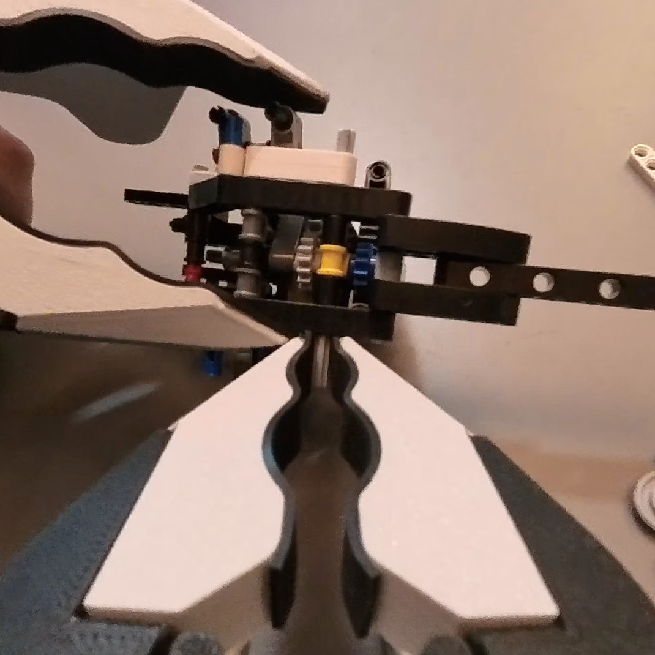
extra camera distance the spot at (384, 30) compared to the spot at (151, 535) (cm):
21.0
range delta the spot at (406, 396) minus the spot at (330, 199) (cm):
-3.3
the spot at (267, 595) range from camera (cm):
6.6
